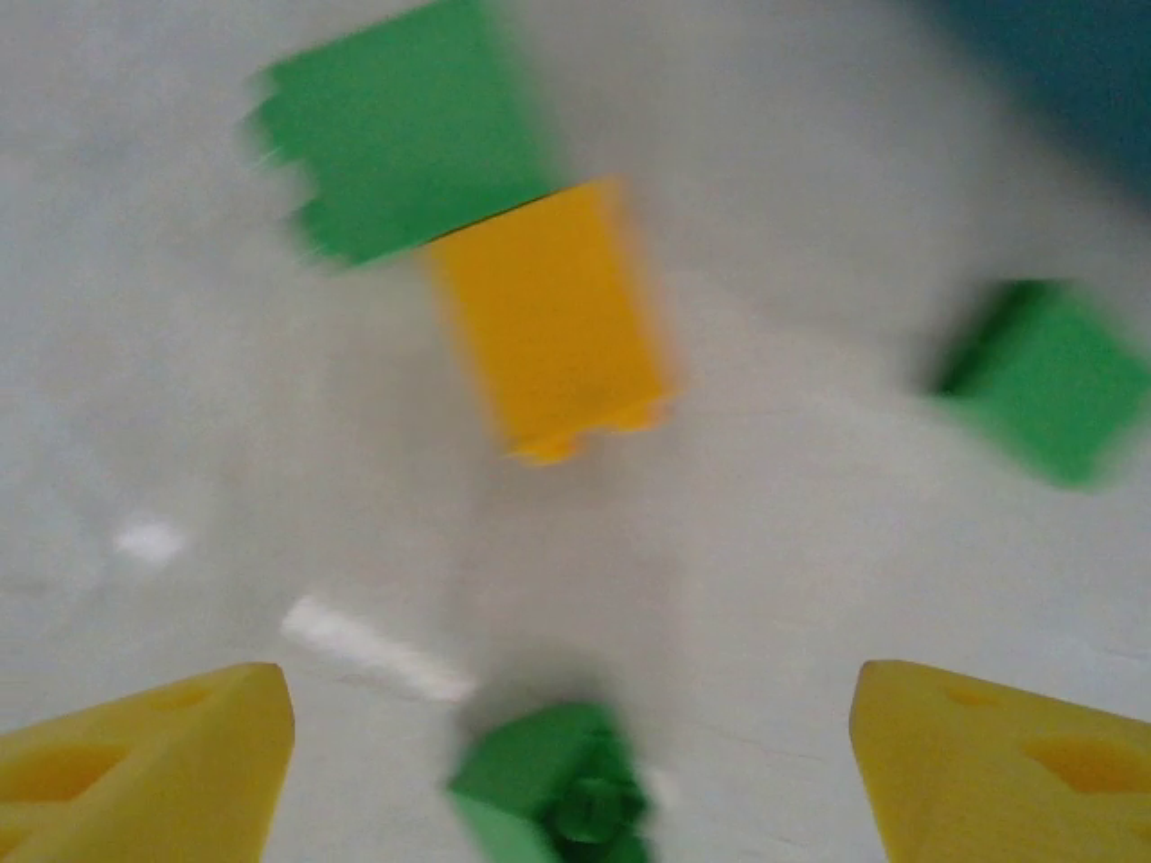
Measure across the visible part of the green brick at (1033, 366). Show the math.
Physical size ≈ 3.9 cm
Endpoints: (978, 323), (1121, 434)
Size in the image = √((1121 − 978)² + (434 − 323)²) = 181 px
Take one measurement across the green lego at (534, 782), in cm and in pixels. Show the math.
Physical size ≈ 4.3 cm
Endpoints: (450, 782), (637, 782)
Size in the image = 637 − 450 = 187 px
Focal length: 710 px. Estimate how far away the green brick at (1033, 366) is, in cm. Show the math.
Depth = focal length × physical size ÷ size in the image = 710 × 3.9 ÷ 181 = 15.3 cm
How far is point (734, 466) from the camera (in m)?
0.16
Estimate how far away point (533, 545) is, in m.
0.16
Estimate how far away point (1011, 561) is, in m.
0.18
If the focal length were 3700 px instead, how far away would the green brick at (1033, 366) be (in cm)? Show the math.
Depth = focal length × physical size ÷ size in the image = 3700 × 3.9 ÷ 181 = 79.7 cm
